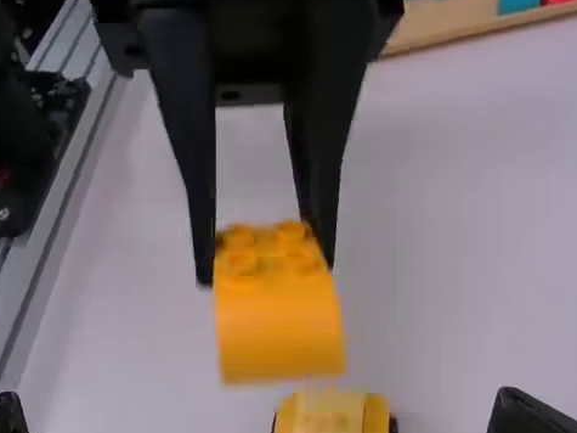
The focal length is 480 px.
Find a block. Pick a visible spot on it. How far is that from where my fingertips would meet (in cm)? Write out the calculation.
Where the fingertips would meet: at (258, 417), depth: about 9.5 cm
Block: at (276, 304), depth: about 11.9 cm
Forward = object depth - fingertip depth = 11.9 - 9.5 = 2.4 cm
Right of the fingertips: about 0.5 cm
Down from the fingertips: about -1.9 cm
Distance = sqrt(forward^2 + right^2 + down^2) = sqrt(2.4^2 + 0.5^2 + (-1.9)^2) = 3.1 cm
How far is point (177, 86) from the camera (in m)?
0.129
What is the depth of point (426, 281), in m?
0.293
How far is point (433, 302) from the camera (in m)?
0.284
